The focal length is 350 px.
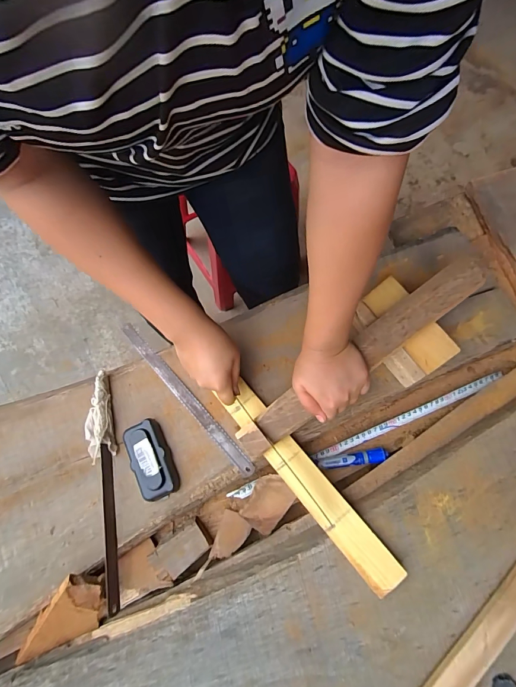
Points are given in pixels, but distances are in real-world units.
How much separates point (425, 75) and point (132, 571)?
0.598m

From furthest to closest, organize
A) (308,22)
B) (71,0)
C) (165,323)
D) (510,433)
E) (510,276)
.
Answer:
(510,276), (510,433), (165,323), (308,22), (71,0)

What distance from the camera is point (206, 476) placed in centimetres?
48.8

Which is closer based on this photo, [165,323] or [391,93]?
[391,93]

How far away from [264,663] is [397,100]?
1.913 ft

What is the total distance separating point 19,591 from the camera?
1.458 feet

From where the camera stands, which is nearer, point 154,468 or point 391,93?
point 391,93

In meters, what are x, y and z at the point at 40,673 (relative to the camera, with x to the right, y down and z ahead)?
(-0.262, 0.397, 0.420)

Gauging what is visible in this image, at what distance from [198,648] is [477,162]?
200.5 centimetres

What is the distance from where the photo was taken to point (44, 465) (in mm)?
494

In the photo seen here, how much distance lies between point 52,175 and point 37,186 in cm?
2.0

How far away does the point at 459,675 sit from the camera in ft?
1.352

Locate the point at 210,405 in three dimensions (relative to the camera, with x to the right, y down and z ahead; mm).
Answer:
(-71, 92, 520)

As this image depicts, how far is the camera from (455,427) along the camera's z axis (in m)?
0.519

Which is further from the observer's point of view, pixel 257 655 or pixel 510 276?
pixel 510 276

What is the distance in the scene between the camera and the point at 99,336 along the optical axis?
1.248 metres

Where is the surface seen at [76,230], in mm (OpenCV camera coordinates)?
(-182, -113, 350)

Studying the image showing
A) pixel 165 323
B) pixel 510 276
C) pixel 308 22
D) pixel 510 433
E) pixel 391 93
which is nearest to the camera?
pixel 308 22

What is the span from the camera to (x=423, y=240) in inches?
23.53

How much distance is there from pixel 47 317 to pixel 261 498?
3.695 feet

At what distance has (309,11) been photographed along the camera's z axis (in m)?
0.181

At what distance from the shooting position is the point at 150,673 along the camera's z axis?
0.423 metres

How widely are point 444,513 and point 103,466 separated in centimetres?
46.7
